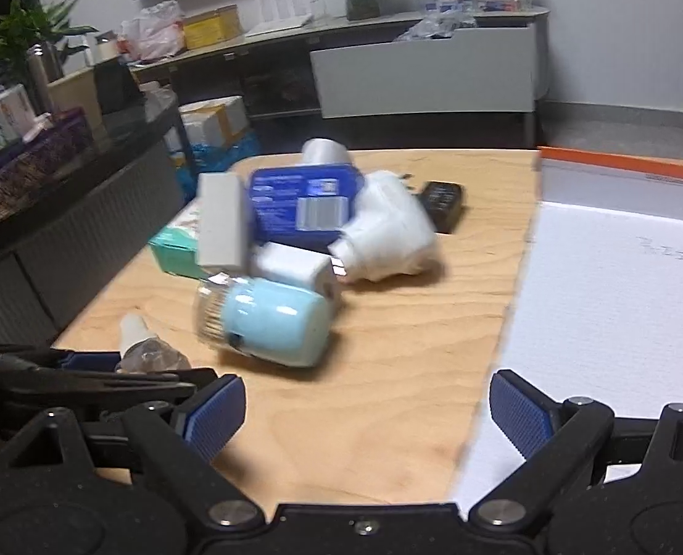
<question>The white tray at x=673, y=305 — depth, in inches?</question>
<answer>about 8.9 in</answer>
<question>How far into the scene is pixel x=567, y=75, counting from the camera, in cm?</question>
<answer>about 140.0 cm</answer>
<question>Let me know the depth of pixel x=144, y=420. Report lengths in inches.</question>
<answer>about 3.3 in</answer>
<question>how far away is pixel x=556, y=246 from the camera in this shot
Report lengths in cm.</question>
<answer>about 29.9 cm</answer>
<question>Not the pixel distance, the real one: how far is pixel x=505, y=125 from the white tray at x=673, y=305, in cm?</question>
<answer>about 139.6 cm</answer>
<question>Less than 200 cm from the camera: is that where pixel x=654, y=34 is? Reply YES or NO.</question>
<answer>YES</answer>
